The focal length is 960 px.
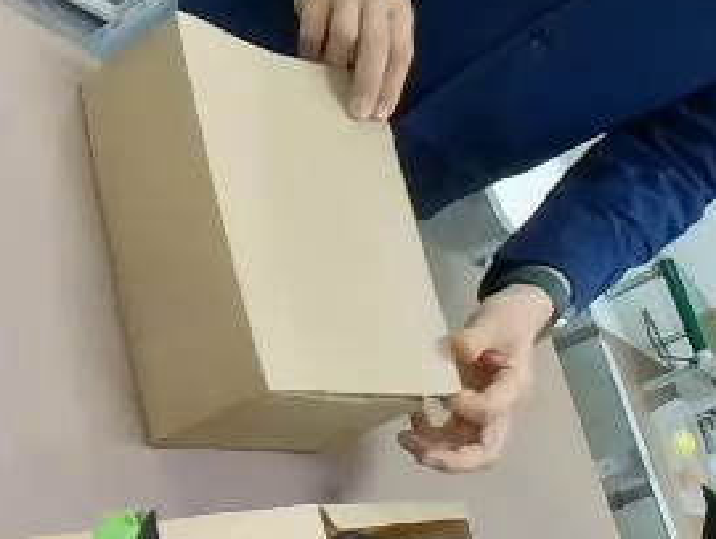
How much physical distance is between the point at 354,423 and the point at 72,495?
0.718ft

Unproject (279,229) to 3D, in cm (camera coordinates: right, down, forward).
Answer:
(-4.6, -2.3, 56.2)

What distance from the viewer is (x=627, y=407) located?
2.061 meters

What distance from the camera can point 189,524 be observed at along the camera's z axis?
1.341ft

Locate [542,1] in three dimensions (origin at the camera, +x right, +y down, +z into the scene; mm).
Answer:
(155, -227, 784)

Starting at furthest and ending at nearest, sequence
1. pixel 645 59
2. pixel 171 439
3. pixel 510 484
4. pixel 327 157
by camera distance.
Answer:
pixel 510 484
pixel 645 59
pixel 327 157
pixel 171 439

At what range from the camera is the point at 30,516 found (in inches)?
16.62

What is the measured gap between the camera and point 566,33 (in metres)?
0.790

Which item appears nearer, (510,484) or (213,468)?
(213,468)

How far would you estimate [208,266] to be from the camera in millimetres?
511

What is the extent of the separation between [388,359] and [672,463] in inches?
67.62

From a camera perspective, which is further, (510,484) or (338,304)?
(510,484)

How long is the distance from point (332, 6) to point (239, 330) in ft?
0.988

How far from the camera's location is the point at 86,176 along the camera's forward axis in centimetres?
56.6

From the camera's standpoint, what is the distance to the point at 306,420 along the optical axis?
0.571 metres

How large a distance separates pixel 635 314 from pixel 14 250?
6.452ft

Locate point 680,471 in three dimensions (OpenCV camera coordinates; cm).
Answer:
(75.3, 47.8, 214.1)

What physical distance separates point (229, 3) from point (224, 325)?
426mm

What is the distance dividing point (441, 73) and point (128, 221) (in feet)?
1.263

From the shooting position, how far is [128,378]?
524 millimetres

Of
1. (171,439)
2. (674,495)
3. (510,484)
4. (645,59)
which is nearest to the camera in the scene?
(171,439)

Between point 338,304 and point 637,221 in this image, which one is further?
point 637,221

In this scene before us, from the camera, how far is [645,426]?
209.8 cm
